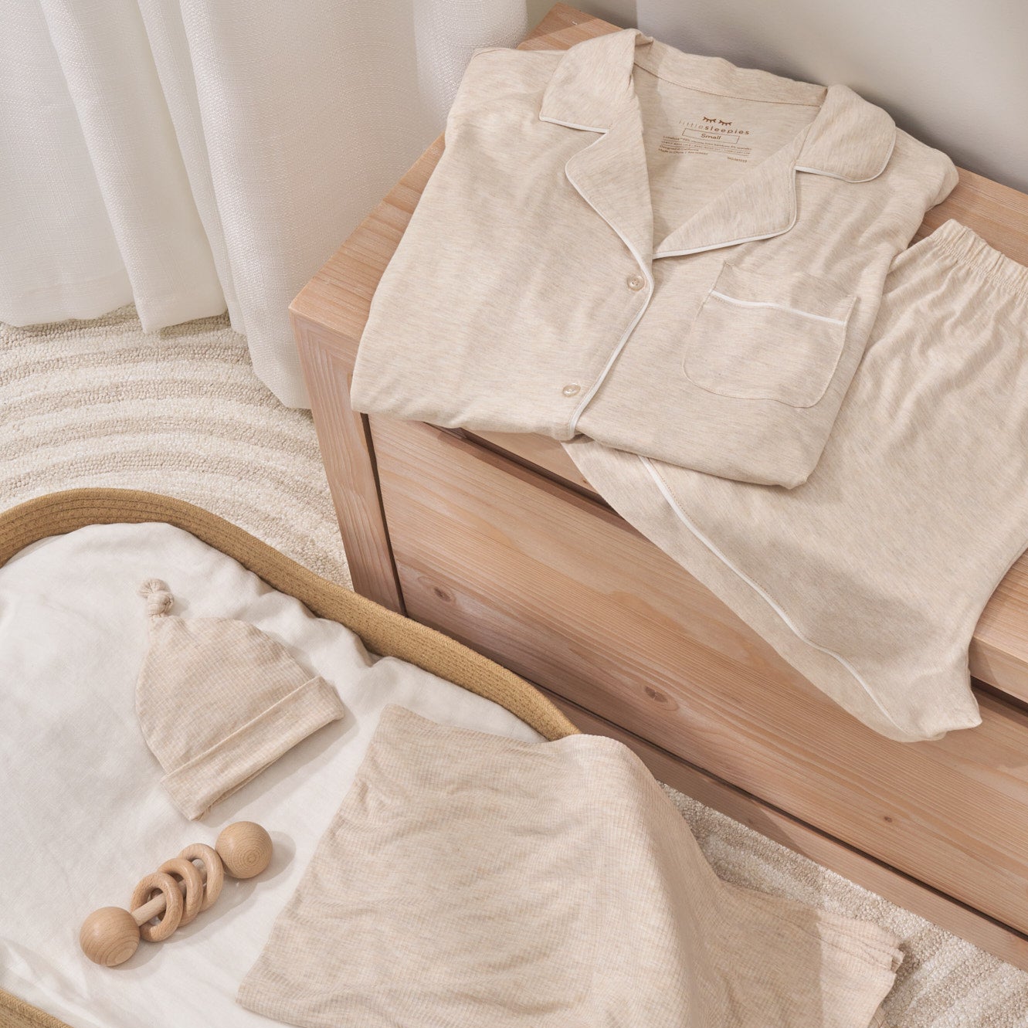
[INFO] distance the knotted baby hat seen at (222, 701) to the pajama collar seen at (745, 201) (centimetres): 53
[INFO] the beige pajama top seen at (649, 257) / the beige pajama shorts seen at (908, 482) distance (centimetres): 24
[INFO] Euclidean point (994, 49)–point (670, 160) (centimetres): 24
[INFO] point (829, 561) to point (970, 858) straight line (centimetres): 32
